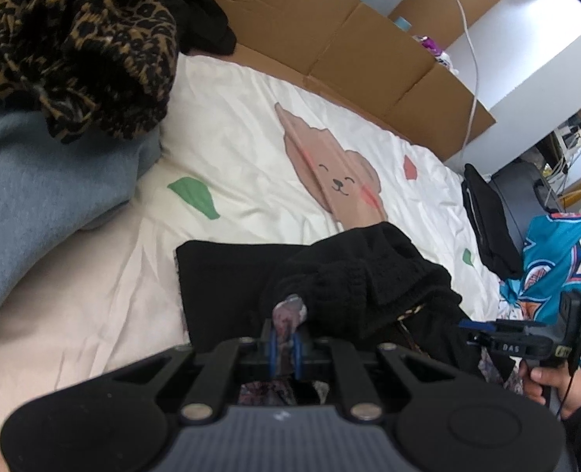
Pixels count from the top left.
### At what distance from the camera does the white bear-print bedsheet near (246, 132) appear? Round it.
34cm

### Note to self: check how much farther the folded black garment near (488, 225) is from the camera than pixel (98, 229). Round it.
40cm

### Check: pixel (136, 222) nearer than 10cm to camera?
nope

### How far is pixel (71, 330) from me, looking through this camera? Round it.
15cm

